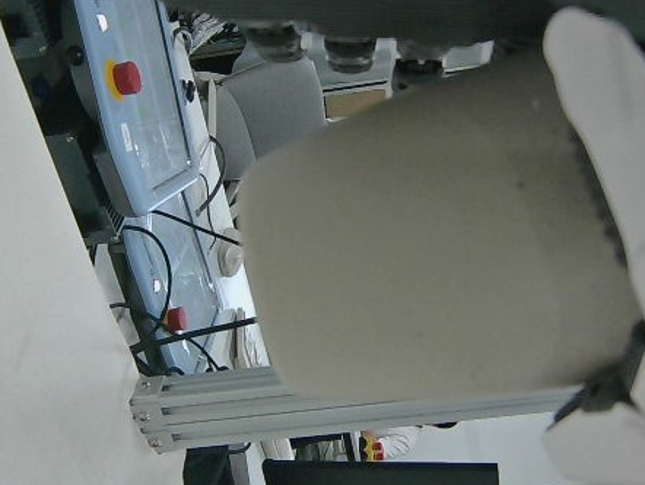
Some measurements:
- Which is more close to camera, the point at (x=200, y=395) or the point at (x=137, y=335)? Return JSON.
- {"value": "point at (x=200, y=395)"}
